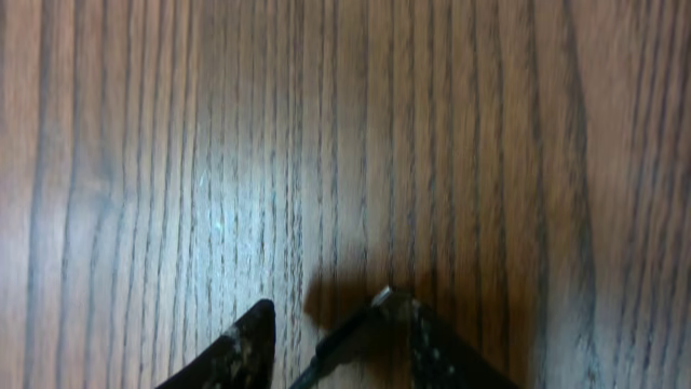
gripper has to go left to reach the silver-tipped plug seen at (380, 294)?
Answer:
no
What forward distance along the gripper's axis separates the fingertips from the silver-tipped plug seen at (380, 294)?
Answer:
The approach-axis offset between the TCP and the silver-tipped plug seen at (380, 294) is 0.3 in.
